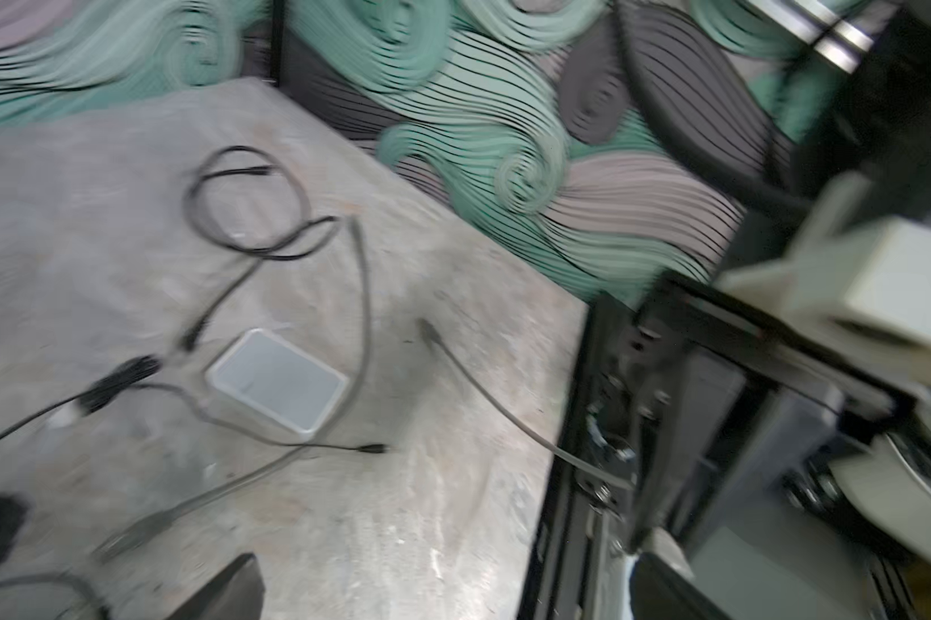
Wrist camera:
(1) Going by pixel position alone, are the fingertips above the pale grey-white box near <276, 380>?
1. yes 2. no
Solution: 2. no
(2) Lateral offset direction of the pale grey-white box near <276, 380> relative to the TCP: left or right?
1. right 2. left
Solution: 2. left
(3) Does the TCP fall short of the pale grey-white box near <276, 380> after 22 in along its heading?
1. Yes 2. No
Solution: 2. No
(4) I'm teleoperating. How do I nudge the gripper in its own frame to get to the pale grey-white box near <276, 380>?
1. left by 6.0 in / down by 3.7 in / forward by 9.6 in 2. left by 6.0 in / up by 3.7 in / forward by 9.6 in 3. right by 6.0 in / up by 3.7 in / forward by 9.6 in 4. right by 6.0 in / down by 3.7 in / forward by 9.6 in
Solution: 1. left by 6.0 in / down by 3.7 in / forward by 9.6 in
